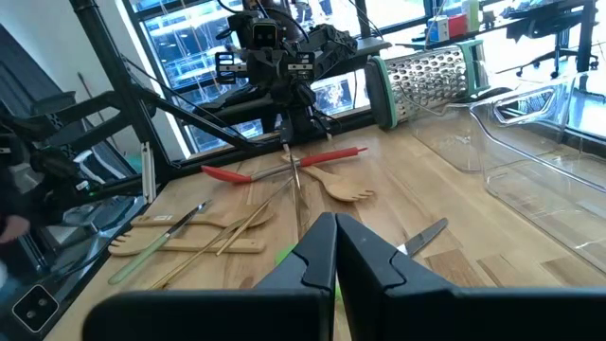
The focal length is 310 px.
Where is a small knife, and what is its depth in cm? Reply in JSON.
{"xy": [116, 278], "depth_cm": 39.6}
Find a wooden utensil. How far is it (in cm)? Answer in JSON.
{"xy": [342, 188], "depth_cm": 49.6}
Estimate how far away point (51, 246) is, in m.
2.585
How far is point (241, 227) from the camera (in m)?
0.444
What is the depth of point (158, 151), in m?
0.737
